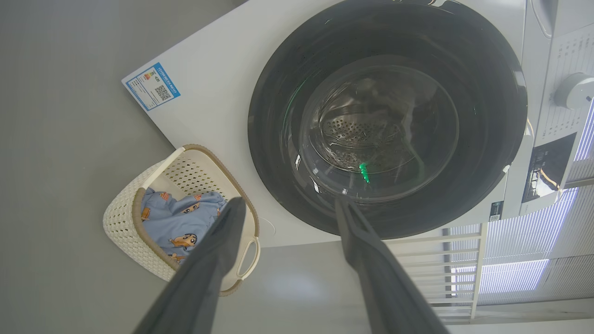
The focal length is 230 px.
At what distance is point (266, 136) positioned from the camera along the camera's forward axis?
0.434 meters

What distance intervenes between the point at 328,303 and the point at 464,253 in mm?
1254

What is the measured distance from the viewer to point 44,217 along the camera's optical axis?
12.54 inches

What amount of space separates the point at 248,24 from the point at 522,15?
0.387m

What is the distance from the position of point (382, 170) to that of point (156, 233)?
472 mm

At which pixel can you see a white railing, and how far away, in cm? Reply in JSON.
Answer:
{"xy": [464, 250], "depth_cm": 174.1}

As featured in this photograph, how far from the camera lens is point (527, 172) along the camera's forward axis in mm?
441

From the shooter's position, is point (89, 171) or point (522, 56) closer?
point (522, 56)

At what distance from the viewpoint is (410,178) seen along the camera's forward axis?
498 millimetres

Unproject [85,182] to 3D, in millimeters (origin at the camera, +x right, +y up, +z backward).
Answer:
(-358, -34, -378)

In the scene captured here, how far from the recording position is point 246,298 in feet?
2.223

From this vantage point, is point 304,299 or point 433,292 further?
point 433,292

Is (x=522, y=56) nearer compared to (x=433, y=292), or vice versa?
(x=522, y=56)

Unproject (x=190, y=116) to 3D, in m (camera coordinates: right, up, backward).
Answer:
(-0.216, 0.095, -0.470)

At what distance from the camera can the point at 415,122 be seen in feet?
1.477

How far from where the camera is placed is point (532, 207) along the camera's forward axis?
493mm

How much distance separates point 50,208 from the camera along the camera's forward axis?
328mm

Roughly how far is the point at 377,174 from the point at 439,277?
2058mm
